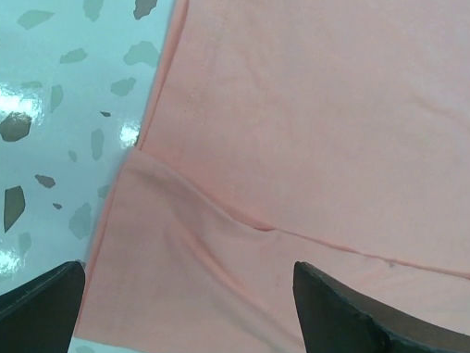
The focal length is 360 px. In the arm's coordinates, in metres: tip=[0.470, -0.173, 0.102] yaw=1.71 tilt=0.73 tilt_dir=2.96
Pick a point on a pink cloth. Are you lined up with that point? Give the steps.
Pink cloth: at (321, 119)
Where the gripper would land if lowered straight down: (155, 228)
Offset right in the image ~ 0.116 m
Offset up in the image ~ 0.072 m
Image right, in the arm's axes = (cos(yaw), sin(yaw)) = (cos(1.71), sin(1.71)) = (-0.139, 0.990)
Image up, in the arm's axes = (-sin(yaw), cos(yaw)) = (-0.990, -0.139)
Move = offset right * image right + offset up * image up = 0.116 * (-0.139, 0.990) + 0.072 * (-0.990, -0.139) = (-0.087, 0.105) m
New position = tip + move = (0.470, -0.173) + (-0.087, 0.105) = (0.383, -0.068) m
Length of the move = sqrt((-0.087)**2 + 0.105**2) = 0.136 m
Lined up (within 0.02 m)? 0.136 >= 0.02, so no
